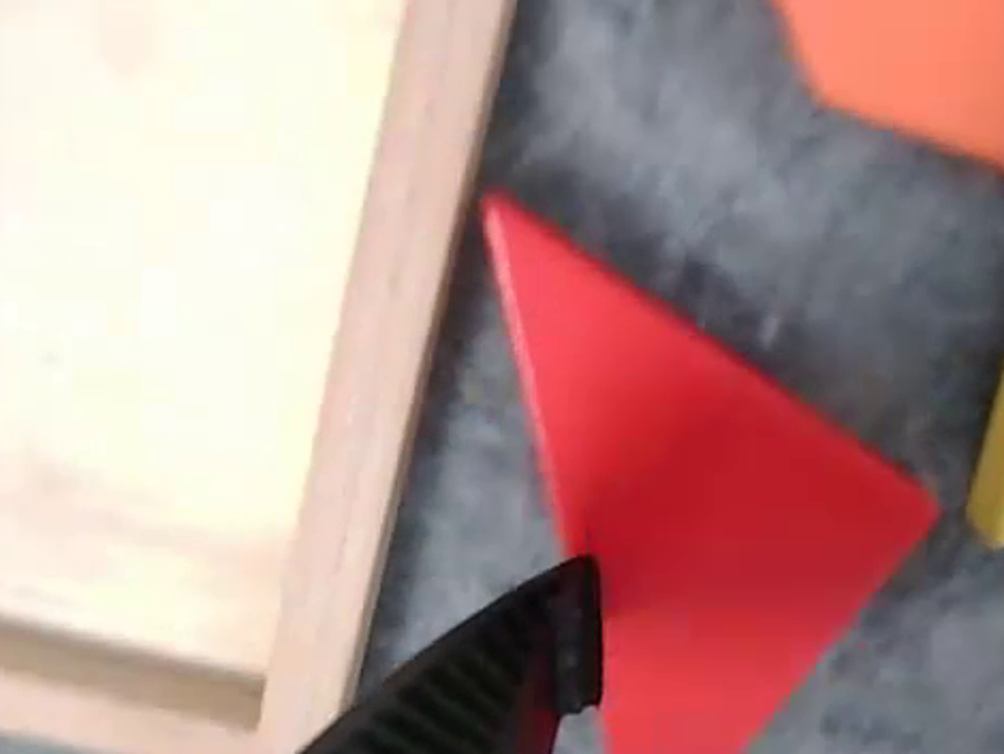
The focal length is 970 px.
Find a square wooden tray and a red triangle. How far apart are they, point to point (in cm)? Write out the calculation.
Square wooden tray: pixel (229, 122), depth ~ 11.8 cm
Red triangle: pixel (742, 528), depth ~ 12.8 cm
Difference across the image ~ 8.0 cm
Depth difference = 12.8 - 11.8 = 1.0 cm
Total distance = sqrt(difference across the image**2 + depth difference**2) = sqrt(8.0**2 + 1.0**2) = 8.1 cm
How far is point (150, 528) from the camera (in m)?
0.134
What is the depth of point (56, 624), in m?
0.140
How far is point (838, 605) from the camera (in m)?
0.131
